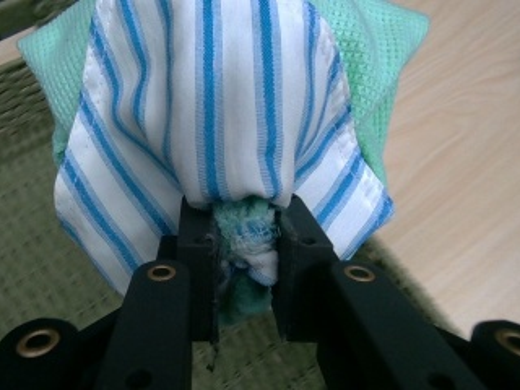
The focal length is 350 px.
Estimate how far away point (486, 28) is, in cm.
39.5
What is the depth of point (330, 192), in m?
0.103
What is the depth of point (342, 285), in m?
0.067
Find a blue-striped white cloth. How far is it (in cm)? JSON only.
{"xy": [213, 122], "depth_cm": 8.1}
